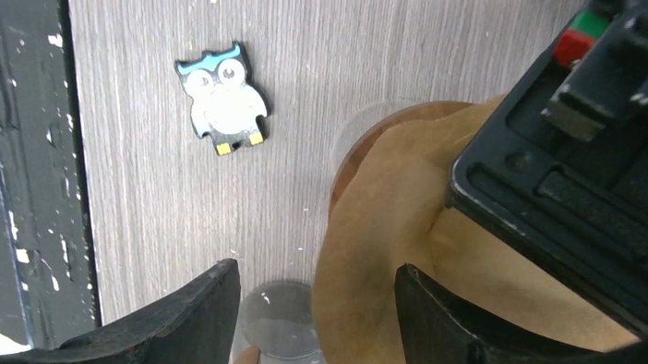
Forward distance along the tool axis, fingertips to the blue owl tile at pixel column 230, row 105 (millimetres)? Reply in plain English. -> In the gripper's forward direction, the gap from the tips to the blue owl tile at pixel column 230, row 105 measures 159 millimetres.
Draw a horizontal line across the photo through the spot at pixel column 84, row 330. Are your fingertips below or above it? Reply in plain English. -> The fingertips appear above the spot at pixel column 84, row 330 in the photo.
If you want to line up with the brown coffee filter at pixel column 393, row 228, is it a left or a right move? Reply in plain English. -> With the gripper as reference, the brown coffee filter at pixel column 393, row 228 sits to the right.
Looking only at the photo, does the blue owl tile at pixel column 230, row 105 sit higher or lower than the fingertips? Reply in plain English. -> In the photo, the blue owl tile at pixel column 230, row 105 appears higher than the fingertips.
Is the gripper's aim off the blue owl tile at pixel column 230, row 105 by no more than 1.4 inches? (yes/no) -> No.
